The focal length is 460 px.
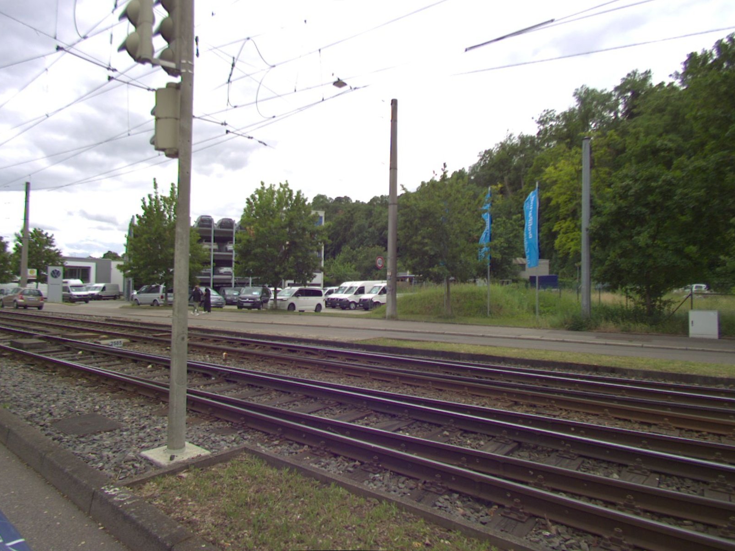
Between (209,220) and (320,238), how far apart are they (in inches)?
1067

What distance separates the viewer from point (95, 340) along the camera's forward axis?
13050mm

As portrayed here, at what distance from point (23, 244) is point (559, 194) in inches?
2821

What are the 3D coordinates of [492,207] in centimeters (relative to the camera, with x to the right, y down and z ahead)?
(617, -326, 2312)

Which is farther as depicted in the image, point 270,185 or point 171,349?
point 270,185

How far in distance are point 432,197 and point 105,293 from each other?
203ft

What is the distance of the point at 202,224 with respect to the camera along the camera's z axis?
51963mm

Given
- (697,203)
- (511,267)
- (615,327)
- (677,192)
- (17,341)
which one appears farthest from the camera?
(511,267)

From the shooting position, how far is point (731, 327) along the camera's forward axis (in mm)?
17678

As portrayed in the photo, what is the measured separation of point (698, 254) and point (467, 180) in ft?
32.5

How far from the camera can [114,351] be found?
987cm

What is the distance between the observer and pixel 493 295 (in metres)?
26.4

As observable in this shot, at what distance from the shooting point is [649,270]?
17499 mm

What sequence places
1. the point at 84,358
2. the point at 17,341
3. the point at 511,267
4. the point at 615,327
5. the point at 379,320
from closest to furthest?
the point at 84,358
the point at 17,341
the point at 615,327
the point at 379,320
the point at 511,267

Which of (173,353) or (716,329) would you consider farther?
(716,329)

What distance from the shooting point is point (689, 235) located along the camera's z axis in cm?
1709

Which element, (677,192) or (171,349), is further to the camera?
(677,192)

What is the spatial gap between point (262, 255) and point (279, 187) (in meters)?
4.62

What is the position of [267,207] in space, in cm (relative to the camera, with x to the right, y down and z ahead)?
(-626, -410, 2821)

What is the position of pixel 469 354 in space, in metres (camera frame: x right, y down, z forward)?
(2.14, 1.61, 9.77)

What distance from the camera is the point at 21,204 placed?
1604 inches

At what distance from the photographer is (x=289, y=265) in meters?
27.7

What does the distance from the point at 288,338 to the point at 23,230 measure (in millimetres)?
41663
